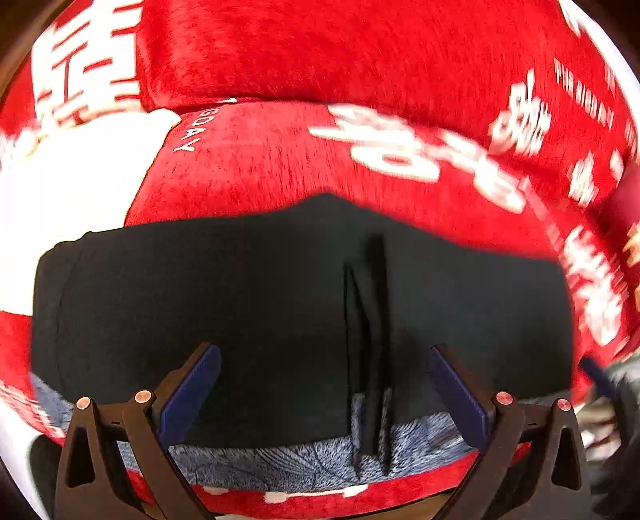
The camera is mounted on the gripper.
camera-nearest of the point at (339, 418) and the red sofa at (260, 168):
The point at (339, 418).
distance from the pants at (208, 296) to the red sofa at (260, 168):
15 centimeters.
the pants at (208, 296) distance from viewpoint:
15 centimeters.
